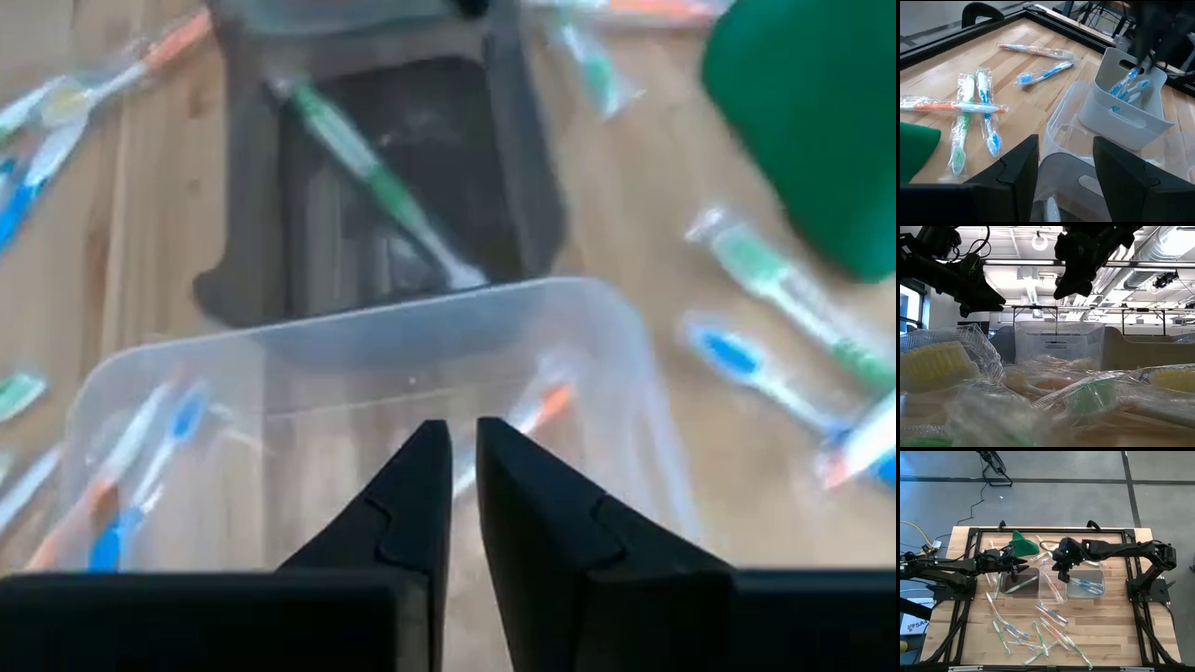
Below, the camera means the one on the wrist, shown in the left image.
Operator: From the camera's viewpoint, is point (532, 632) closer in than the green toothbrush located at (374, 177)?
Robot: Yes.
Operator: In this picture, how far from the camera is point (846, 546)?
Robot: ~0.239 metres.
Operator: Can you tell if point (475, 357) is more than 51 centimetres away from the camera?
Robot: No.
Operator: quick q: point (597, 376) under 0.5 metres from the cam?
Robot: Yes.
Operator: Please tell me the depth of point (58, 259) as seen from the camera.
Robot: ~0.323 metres.
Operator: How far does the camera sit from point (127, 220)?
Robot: ~0.328 metres.
